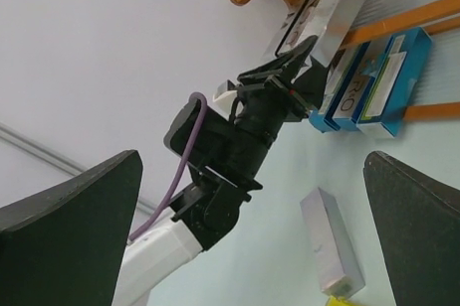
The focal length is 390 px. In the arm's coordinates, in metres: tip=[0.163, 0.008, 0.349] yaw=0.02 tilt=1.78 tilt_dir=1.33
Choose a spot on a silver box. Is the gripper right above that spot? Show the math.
Silver box: pixel (342, 280)
Going straight down, the gripper lands: below the image
Offset right in the image ≈ -0.188 m
Offset up in the image ≈ 0.182 m
Image right, in the arm's axes = (cos(yaw), sin(yaw)) = (cos(0.02), sin(0.02)) = (1.000, 0.020)
Image up, in the arm's axes = (-sin(yaw), cos(yaw)) = (-0.020, 1.000)
Move = offset right * image right + offset up * image up = -0.188 * (1.000, 0.020) + 0.182 * (-0.020, 1.000) = (-0.192, 0.178) m
New position = tip + move = (0.163, 0.008) + (-0.192, 0.178) = (-0.029, 0.186) m
Length of the move = sqrt((-0.192)^2 + 0.178^2) = 0.262 m
Lined up (within 0.02 m)? 0.262 >= 0.02, so no
